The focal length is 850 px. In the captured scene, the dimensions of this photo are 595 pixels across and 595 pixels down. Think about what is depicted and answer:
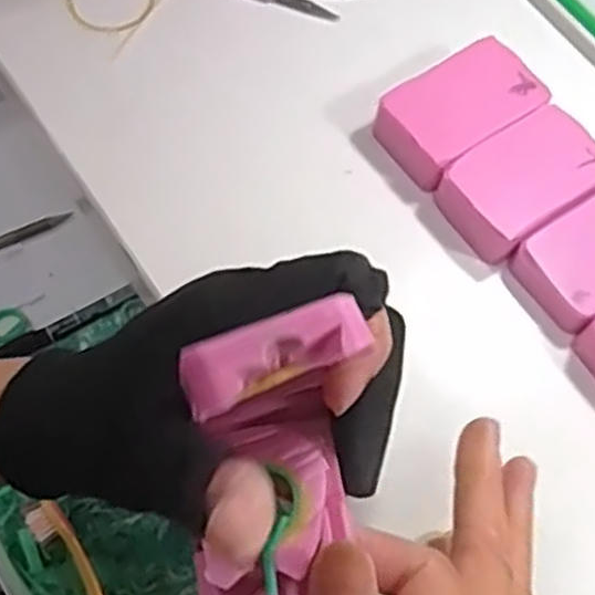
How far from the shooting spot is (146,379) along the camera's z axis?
0.773 feet

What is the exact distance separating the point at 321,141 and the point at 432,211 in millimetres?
66

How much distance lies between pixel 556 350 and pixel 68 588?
26.8 centimetres

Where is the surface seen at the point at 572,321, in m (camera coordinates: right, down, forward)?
(0.119, 0.011, 0.374)

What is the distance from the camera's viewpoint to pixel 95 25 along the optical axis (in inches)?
17.08

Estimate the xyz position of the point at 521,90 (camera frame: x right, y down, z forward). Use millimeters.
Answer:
(104, -97, 407)

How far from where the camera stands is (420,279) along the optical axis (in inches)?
15.67

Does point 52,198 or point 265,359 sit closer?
point 265,359

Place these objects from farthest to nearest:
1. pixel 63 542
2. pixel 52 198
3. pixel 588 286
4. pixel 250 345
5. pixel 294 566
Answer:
pixel 52 198 > pixel 63 542 > pixel 588 286 > pixel 294 566 > pixel 250 345

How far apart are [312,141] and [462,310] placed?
0.362ft

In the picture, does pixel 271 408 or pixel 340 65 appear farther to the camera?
pixel 340 65

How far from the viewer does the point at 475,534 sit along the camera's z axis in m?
0.256

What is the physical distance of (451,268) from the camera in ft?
1.296

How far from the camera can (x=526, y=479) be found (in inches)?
11.45

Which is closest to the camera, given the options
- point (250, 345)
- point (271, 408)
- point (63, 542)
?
point (250, 345)

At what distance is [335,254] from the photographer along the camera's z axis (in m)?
0.242

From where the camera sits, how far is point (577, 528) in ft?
1.182

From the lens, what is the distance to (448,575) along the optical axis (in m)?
0.235

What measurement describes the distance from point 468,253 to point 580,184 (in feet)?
0.188

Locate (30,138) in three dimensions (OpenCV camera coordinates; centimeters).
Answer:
(-16.3, -9.6, 51.2)

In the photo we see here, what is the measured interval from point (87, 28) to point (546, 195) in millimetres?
241

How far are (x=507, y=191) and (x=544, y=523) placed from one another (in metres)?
0.145

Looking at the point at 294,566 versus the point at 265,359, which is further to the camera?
the point at 294,566
